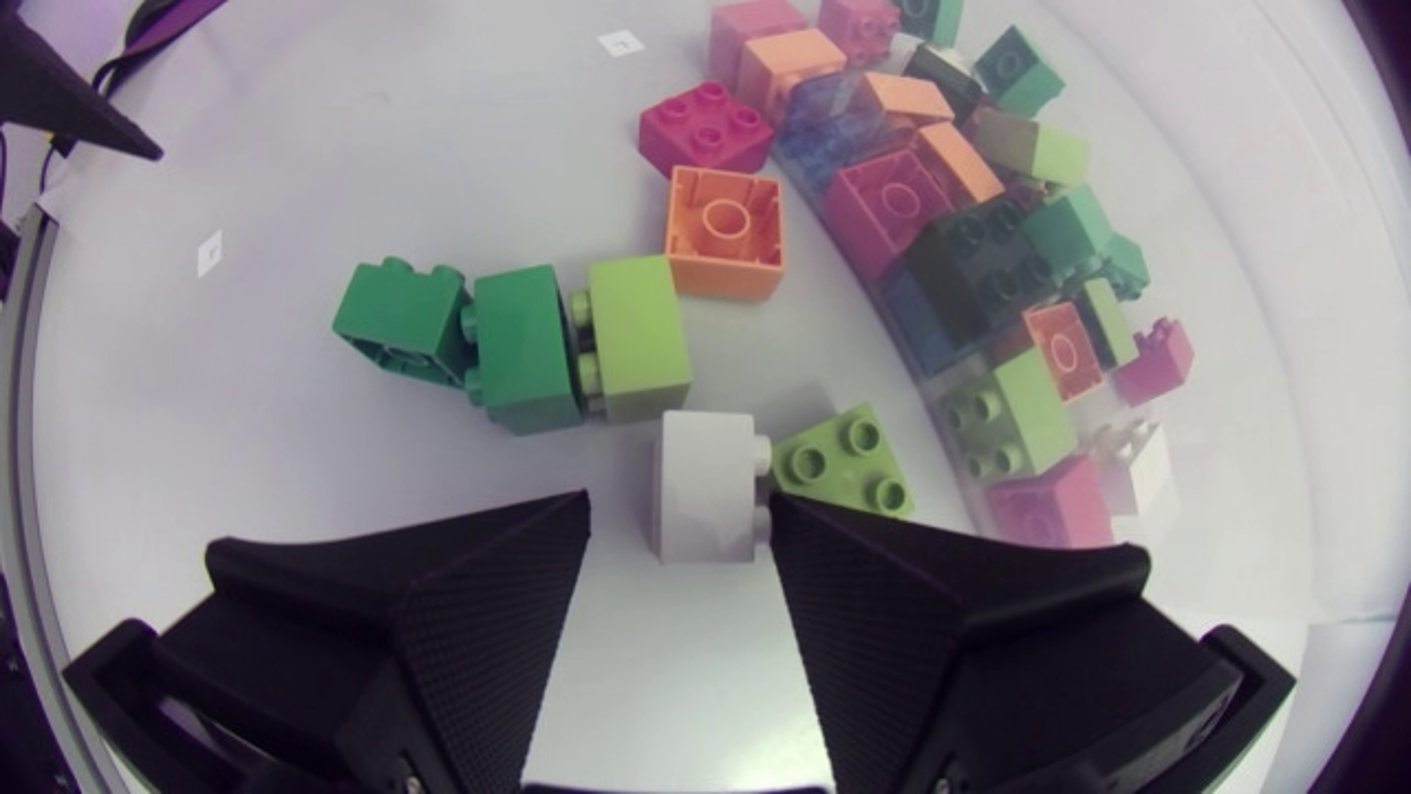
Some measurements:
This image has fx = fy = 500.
1. From the camera's view, the orange brick @ column 722, row 217 is on which side of the bright green brick @ column 400, row 309: left or right?
right
2. Suppose something hits the bright green brick @ column 400, row 309 on the side next to the lime brick @ column 1002, row 426. Does the bright green brick @ column 400, row 309 move right or left in the image?
left
3. Suppose the planner mirrors the frame horizontally. Which side, left or right, holds the lime brick @ column 1002, row 426?
left
